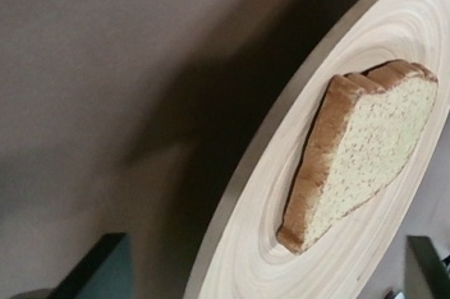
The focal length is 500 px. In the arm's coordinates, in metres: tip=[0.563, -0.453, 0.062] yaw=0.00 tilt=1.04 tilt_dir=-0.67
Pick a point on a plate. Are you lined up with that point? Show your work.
Plate: at (421, 23)
Spot straight below the gripper: (131, 173)
Error right in the picture ≈ 0.201 m
Error up in the picture ≈ -0.018 m (measured parallel to the ground, though from here the point appears above the landing spot)
Picture right, in the arm's axes = (cos(yaw), sin(yaw)) = (cos(0.00), sin(0.00)) = (1.000, 0.000)
Picture up, in the arm's axes = (-sin(yaw), cos(yaw)) = (0.000, 1.000)
Move = error right × picture right + error up × picture up = 0.201 × (1.000, 0.000) + (-0.018) × (0.000, 1.000) = (0.201, -0.018) m
Goal = tip + move = (0.563, -0.453) + (0.201, -0.018) = (0.764, -0.471) m
Length of the move = √(0.201² + (-0.018)²) = 0.202 m
Lined up (within 0.02 m)? 0.202 ≥ 0.02, so no
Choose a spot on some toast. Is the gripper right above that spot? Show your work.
Toast: at (372, 143)
Spot straight below the gripper: (131, 173)
Error right in the picture ≈ 0.145 m
Error up in the picture ≈ -0.080 m (measured parallel to the ground, though from here the point appears above the landing spot)
Picture right, in the arm's axes = (cos(yaw), sin(yaw)) = (cos(0.00), sin(0.00)) = (1.000, 0.000)
Picture up, in the arm's axes = (-sin(yaw), cos(yaw)) = (0.000, 1.000)
Move = error right × picture right + error up × picture up = 0.145 × (1.000, 0.000) + (-0.080) × (0.000, 1.000) = (0.145, -0.080) m
Goal = tip + move = (0.563, -0.453) + (0.145, -0.080) = (0.708, -0.533) m
Length of the move = √(0.145² + (-0.080)²) = 0.166 m
Lined up (within 0.02 m)? 0.166 ≥ 0.02, so no
